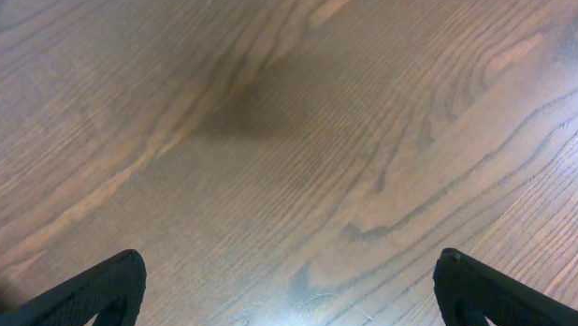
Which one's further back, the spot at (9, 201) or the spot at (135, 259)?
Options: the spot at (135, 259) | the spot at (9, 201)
the spot at (9, 201)
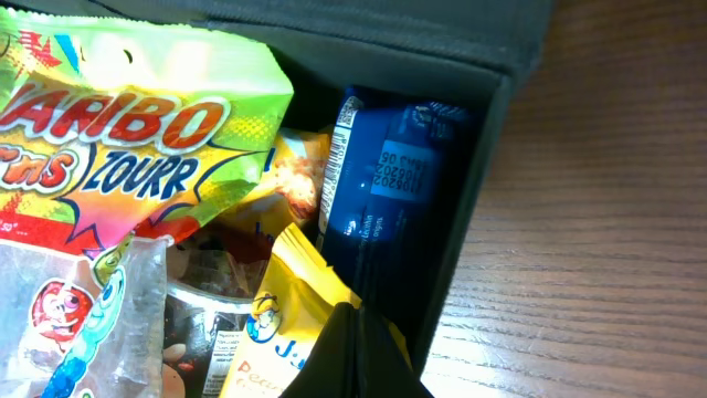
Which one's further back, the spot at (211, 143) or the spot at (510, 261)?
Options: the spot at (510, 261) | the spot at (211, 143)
the spot at (510, 261)
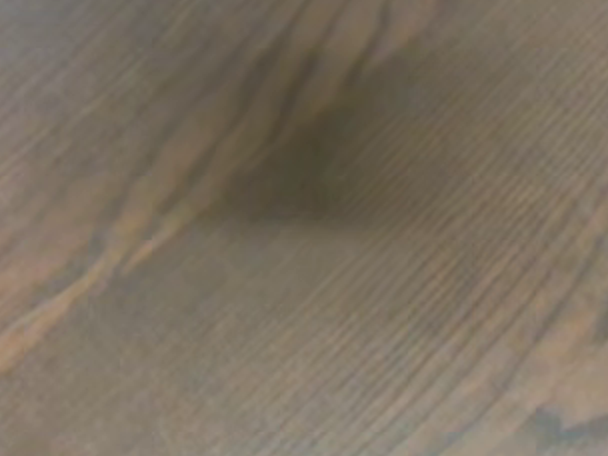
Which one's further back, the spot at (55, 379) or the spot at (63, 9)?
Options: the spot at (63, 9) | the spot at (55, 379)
the spot at (63, 9)
